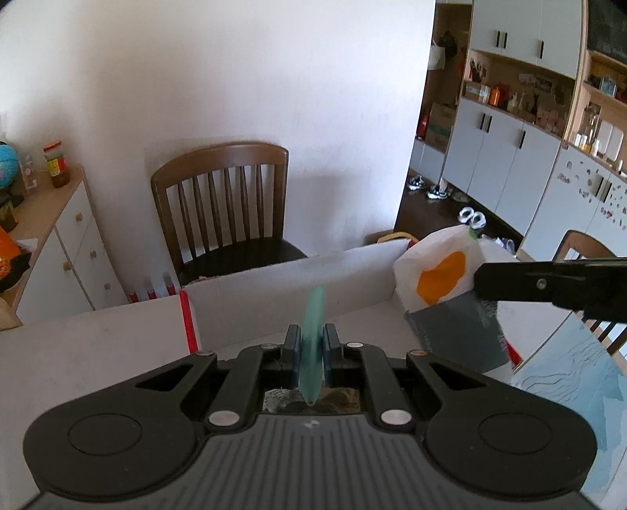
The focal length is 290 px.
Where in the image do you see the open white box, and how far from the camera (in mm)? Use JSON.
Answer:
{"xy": [290, 290], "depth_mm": 320}

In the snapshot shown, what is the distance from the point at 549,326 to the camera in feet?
1.269

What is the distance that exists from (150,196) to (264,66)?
559mm

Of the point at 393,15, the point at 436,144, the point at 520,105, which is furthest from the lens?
the point at 436,144

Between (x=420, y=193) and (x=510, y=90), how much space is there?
131.6 centimetres

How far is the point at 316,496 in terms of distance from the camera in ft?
0.119

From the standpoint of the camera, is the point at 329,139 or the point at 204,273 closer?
the point at 204,273

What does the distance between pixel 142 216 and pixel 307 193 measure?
0.621 m

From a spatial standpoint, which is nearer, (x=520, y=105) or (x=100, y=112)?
(x=100, y=112)

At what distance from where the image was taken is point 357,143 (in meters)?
1.062

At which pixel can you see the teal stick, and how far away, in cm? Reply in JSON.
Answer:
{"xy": [313, 342], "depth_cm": 13.0}

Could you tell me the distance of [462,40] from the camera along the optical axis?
1910 millimetres

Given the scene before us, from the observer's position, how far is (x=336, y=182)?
1.137m

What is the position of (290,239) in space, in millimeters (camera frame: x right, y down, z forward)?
(-84, -93, 1221)

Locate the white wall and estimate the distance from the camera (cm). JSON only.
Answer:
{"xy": [274, 77], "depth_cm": 79.0}

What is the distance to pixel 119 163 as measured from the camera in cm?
74.5

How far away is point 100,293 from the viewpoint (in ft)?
2.414

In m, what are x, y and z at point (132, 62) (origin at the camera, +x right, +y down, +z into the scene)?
(-0.506, -0.567, 0.576)

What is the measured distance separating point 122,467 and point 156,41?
3.078 feet

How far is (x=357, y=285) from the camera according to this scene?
364mm
